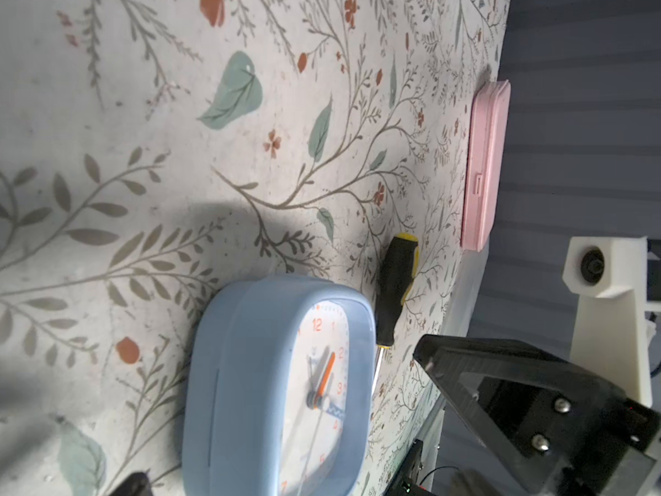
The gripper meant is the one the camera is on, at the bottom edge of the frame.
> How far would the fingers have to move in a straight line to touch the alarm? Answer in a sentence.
It's 2.3 centimetres.
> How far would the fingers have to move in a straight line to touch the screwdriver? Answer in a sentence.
It's 19.6 centimetres.
